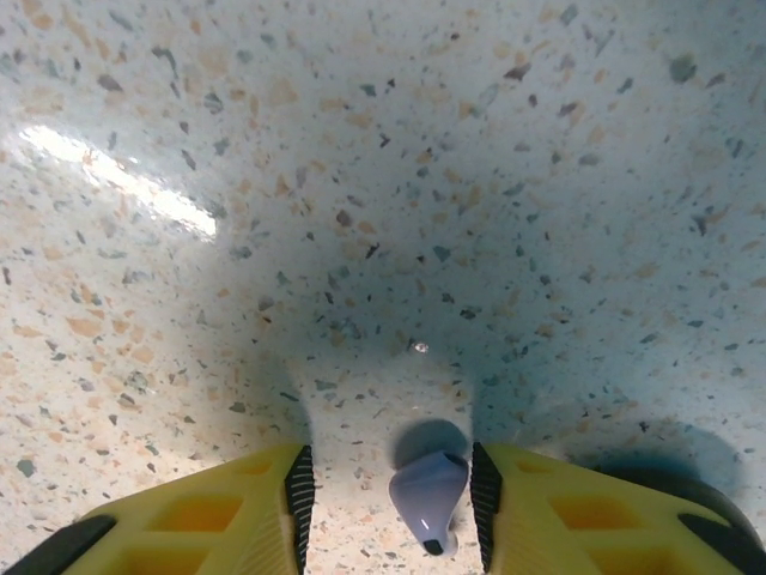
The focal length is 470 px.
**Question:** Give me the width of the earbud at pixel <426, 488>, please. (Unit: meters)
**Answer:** Probably around 0.013 m.

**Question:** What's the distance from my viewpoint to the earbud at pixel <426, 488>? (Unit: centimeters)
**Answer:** Maybe 8.9 cm.

